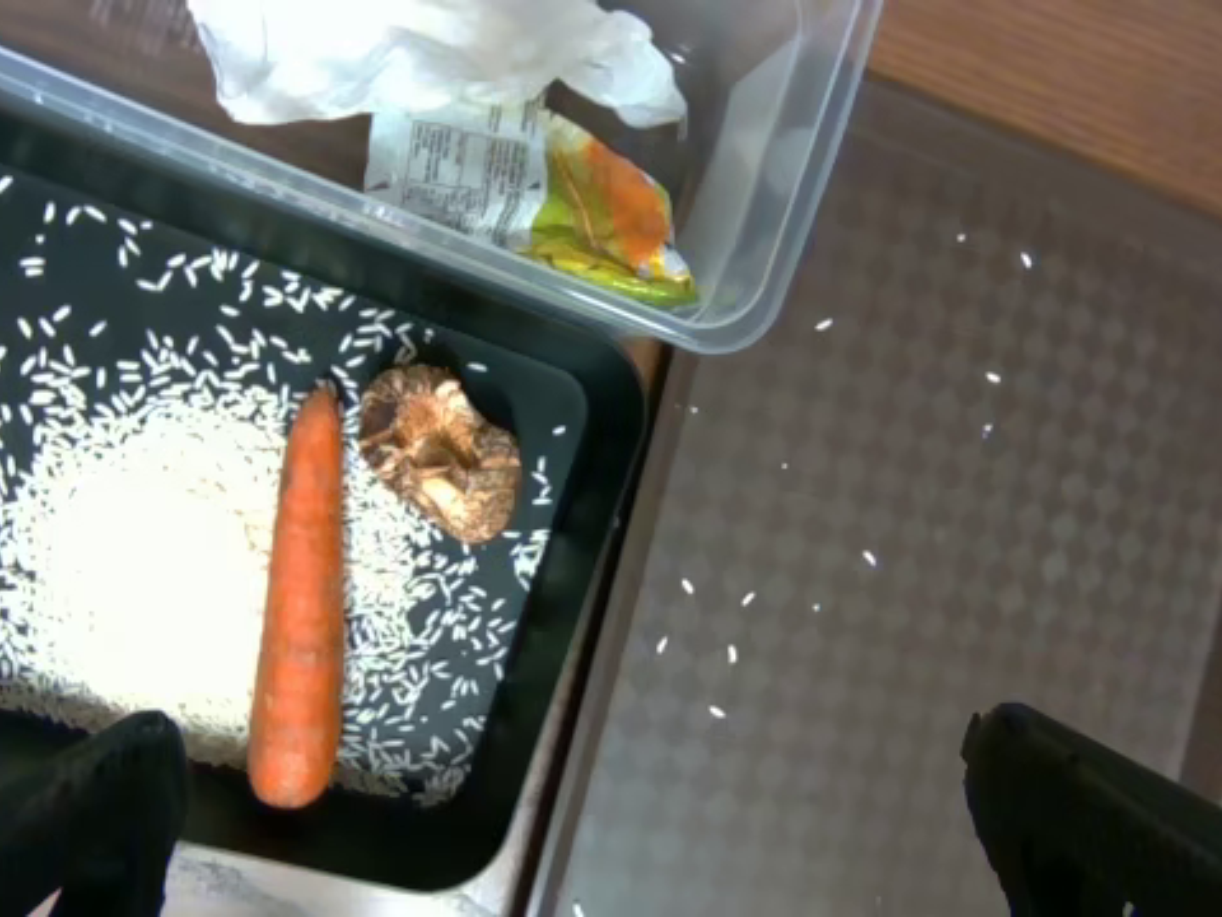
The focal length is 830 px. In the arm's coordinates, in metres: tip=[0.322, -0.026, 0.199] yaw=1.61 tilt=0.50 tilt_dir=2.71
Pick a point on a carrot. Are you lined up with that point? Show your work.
Carrot: pixel (304, 627)
Spot straight below the gripper: (437, 546)
Offset right in the picture ≈ -0.044 m
Offset up in the picture ≈ -0.022 m
Picture right, in the arm's axes = (cos(yaw), sin(yaw)) = (cos(1.61), sin(1.61)) = (-0.039, 0.999)
Picture up, in the arm's axes = (-sin(yaw), cos(yaw)) = (-0.999, -0.039)
Move = offset right × picture right + offset up × picture up = -0.044 × (-0.039, 0.999) + (-0.022) × (-0.999, -0.039) = (0.024, -0.043) m
Target = tip + move = (0.322, -0.026) + (0.024, -0.043) = (0.346, -0.069) m
Length of the move = √(0.024² + (-0.043)²) = 0.049 m
Lined up (within 0.02 m)? 0.049 ≥ 0.02, so no
